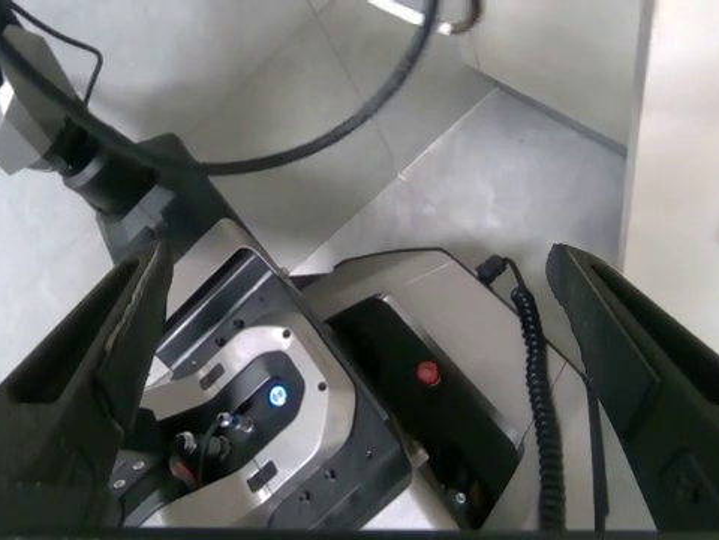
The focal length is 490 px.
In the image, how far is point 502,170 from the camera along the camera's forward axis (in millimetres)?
945

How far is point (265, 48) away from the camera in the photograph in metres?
0.681

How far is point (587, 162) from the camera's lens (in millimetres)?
867

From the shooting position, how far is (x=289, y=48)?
0.699 meters

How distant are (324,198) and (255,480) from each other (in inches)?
22.90

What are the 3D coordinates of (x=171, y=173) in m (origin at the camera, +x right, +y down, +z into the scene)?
(-0.219, -0.113, 0.566)

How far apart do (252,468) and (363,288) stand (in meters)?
0.302

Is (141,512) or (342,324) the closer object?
(141,512)

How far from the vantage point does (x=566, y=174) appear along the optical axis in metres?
0.880

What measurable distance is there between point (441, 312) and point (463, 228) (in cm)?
34.9

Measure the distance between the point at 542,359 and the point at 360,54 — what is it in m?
0.517

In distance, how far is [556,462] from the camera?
1.796ft

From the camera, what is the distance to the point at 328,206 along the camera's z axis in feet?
3.172

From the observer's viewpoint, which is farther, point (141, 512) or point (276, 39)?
point (276, 39)

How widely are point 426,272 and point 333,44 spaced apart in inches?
14.44

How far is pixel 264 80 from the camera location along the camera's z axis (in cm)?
71.3

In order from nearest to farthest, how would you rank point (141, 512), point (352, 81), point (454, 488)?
point (141, 512) < point (454, 488) < point (352, 81)

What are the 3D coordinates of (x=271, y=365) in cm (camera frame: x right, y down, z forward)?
(-8.8, 9.7, 49.7)

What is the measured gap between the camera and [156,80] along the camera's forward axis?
0.635 metres

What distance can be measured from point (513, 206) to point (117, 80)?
67.1 cm

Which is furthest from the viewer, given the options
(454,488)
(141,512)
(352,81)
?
(352,81)

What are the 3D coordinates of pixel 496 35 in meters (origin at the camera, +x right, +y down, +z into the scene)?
(0.213, -0.363, 0.774)

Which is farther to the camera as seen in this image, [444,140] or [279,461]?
[444,140]
